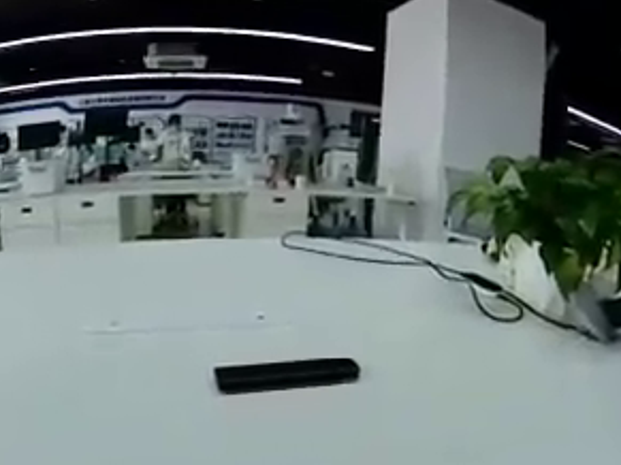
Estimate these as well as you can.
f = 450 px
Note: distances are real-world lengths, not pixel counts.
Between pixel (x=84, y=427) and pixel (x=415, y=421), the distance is 0.302 meters.
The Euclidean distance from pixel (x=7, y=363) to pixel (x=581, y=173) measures 0.913 meters.
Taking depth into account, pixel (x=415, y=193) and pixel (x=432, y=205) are 0.260 meters apart.
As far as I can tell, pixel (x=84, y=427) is 0.325 meters from the camera.
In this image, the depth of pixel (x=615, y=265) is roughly 0.668 meters.
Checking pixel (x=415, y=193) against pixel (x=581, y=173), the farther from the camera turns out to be pixel (x=415, y=193).
